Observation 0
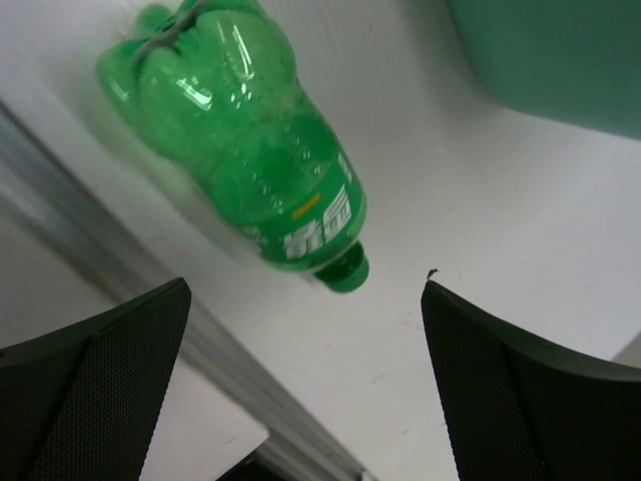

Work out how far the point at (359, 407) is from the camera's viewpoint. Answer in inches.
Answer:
Roughly 12.3 inches.
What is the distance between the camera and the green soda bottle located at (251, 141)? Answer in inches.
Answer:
Roughly 5.2 inches.
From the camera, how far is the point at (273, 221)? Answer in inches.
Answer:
Roughly 5.8 inches.
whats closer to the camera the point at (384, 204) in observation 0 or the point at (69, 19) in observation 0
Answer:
The point at (69, 19) in observation 0.
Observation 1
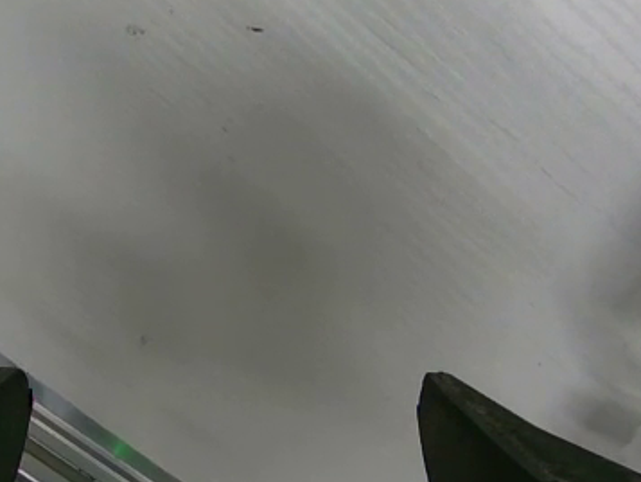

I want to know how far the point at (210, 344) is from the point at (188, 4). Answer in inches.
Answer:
Roughly 4.4 inches.
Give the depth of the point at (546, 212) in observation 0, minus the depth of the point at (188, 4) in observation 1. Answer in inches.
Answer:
4.5 inches.
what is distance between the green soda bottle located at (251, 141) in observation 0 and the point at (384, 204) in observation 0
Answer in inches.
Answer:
Roughly 4.9 inches.
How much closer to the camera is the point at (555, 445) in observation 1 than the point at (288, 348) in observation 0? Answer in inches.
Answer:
6.0 inches.
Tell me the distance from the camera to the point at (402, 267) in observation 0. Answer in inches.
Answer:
Roughly 10.6 inches.
